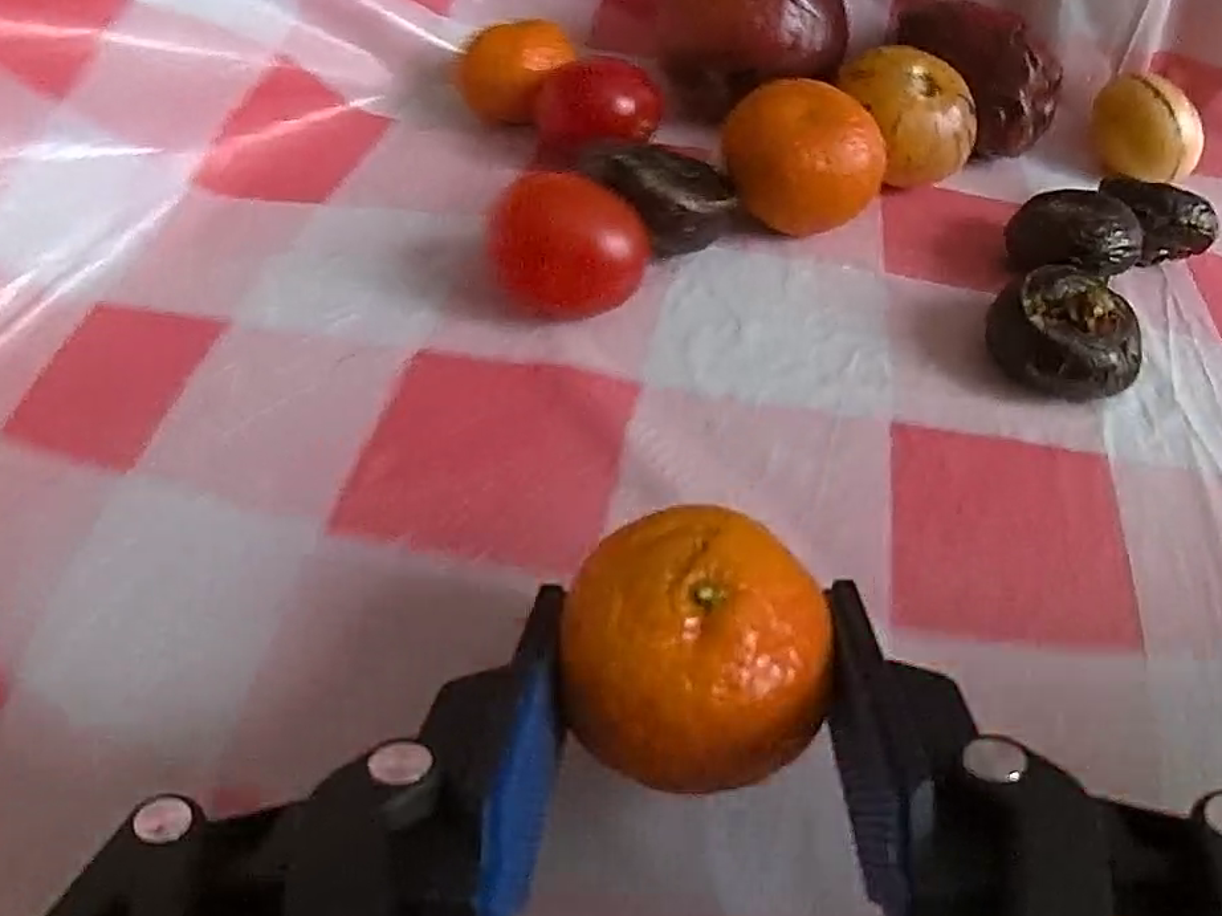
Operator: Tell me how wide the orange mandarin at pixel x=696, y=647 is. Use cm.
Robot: I'd put it at 3.5 centimetres.
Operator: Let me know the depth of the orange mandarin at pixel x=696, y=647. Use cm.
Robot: Roughly 9.4 centimetres.
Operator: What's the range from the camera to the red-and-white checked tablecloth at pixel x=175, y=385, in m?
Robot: The camera is 0.174 metres from the red-and-white checked tablecloth at pixel x=175, y=385.
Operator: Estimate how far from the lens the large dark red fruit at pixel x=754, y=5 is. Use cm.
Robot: 23.8 centimetres or so.
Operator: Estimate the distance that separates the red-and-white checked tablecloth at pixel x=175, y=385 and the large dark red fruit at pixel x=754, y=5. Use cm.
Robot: About 20.3 centimetres, straight-line.
